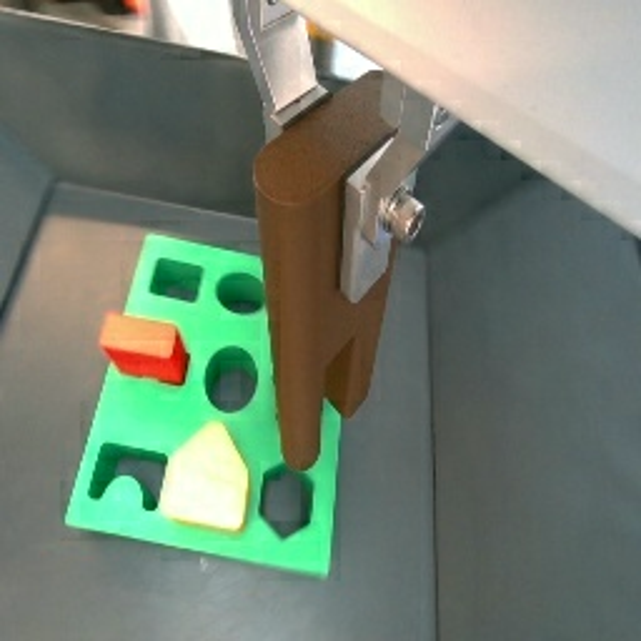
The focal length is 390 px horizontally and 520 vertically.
After a horizontal flip of this frame, like a selfie preview, where would the red block at (146,349) appear: right or left?
Answer:
right
If a waterline drawn on the image rose steadily from its bottom edge, which of the yellow block at (206,482) or the red block at (146,349) would it reach last?
Answer:
the red block
